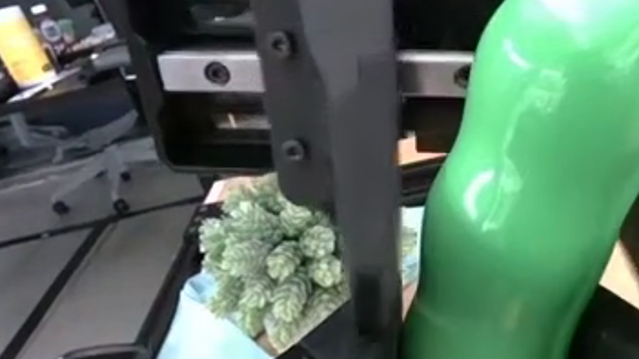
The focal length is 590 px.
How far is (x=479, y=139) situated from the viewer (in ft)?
0.245

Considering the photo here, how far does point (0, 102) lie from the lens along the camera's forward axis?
1817 millimetres

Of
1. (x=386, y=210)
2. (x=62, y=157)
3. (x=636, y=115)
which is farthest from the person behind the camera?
(x=62, y=157)

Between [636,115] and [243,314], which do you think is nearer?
[636,115]

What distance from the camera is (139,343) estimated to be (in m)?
0.480

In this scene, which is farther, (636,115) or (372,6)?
(372,6)

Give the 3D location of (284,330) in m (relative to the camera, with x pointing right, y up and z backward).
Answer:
(-0.020, -0.092, -0.365)

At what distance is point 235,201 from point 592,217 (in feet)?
1.094

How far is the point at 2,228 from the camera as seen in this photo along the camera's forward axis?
3.071 meters

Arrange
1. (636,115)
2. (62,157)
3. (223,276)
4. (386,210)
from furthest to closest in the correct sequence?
(62,157)
(223,276)
(386,210)
(636,115)

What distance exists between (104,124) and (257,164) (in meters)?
2.968

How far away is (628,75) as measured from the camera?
64 millimetres

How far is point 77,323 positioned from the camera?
2143 mm

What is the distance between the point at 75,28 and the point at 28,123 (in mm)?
887

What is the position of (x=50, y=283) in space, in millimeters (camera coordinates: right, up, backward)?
(-1015, -401, -2454)

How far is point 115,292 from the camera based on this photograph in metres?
2.254

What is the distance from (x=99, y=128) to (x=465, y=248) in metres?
3.077

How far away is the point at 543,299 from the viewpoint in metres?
0.074

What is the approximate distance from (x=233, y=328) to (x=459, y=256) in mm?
413

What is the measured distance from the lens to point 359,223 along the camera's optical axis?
0.291ft

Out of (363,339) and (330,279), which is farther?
(330,279)

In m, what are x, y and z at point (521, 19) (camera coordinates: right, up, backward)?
(0.025, 0.020, -0.069)
